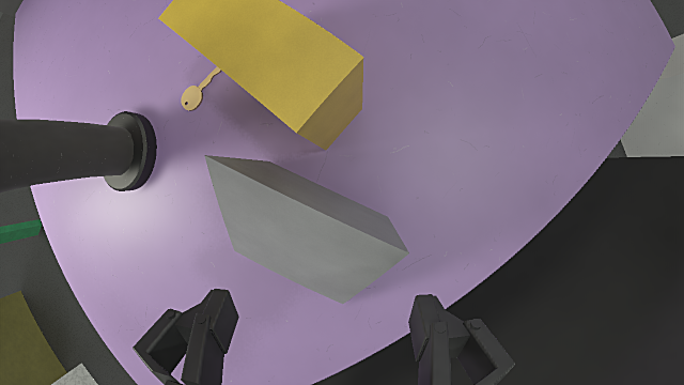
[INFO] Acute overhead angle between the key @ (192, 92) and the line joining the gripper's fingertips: 51°
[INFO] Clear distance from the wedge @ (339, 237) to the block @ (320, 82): 3.0 centimetres
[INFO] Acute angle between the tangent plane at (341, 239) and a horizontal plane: 50°
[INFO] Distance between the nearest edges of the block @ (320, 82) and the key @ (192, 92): 0.8 centimetres
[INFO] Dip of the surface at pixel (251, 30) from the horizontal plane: 0°
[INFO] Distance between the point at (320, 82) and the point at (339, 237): 8.0 centimetres
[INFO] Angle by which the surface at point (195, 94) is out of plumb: 89°
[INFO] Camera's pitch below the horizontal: 84°
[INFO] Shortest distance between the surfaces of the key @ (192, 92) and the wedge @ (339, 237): 9.8 centimetres
